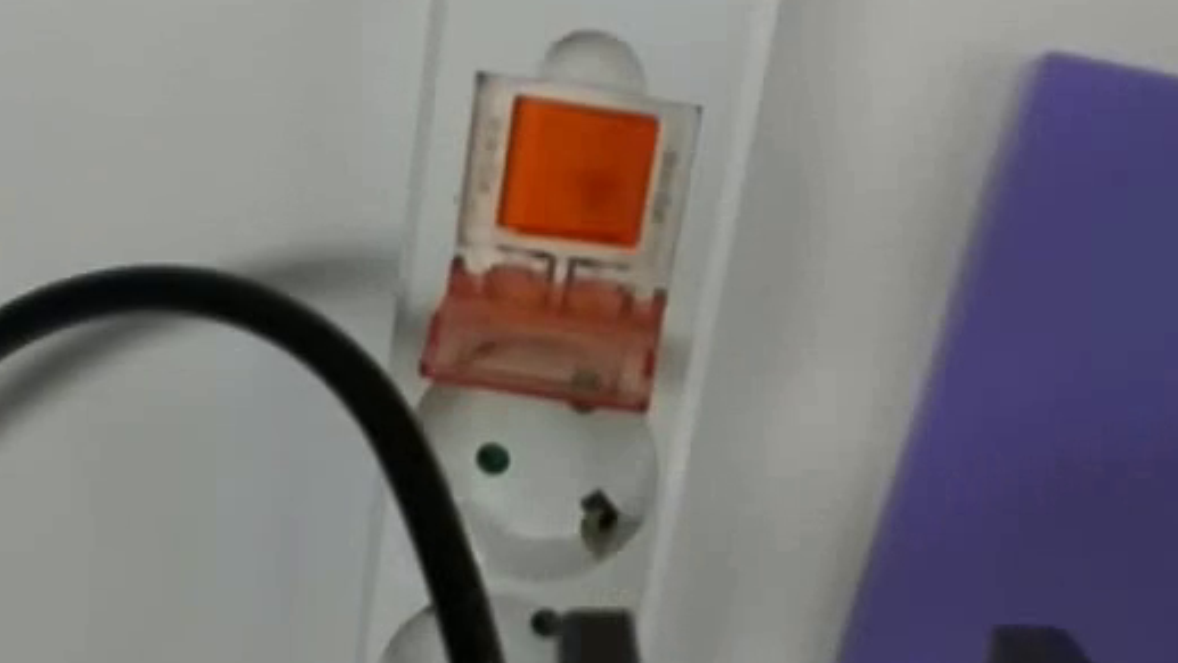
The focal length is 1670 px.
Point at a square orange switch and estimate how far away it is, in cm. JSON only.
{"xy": [584, 149], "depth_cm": 24.1}
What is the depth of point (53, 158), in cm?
28.8
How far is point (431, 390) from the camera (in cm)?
27.0
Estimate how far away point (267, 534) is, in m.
0.31
